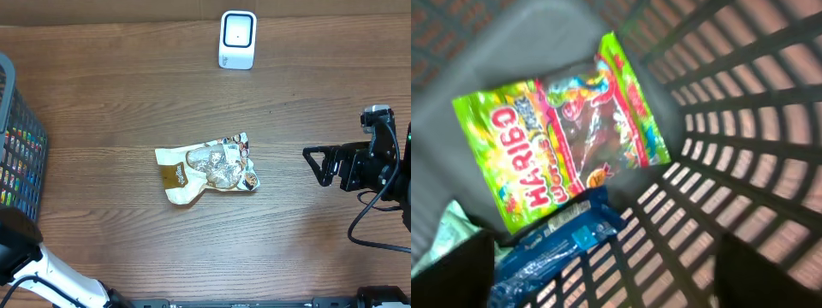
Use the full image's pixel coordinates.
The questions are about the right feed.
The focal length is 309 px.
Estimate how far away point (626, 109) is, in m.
0.32
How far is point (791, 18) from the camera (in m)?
0.13
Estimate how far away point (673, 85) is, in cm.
29.5
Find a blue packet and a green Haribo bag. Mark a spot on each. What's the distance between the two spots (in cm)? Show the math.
Blue packet: pixel (553, 242), depth ≈ 29.9 cm
Green Haribo bag: pixel (558, 129), depth ≈ 31.1 cm
Gap in the image plane ≈ 11.0 cm
Depth gap = 31.1 − 29.9 = 1.2 cm
Straight-line distance = √(gap in the image plane² + depth gap²) = √(11.0² + 1.2²) = 11.1 cm
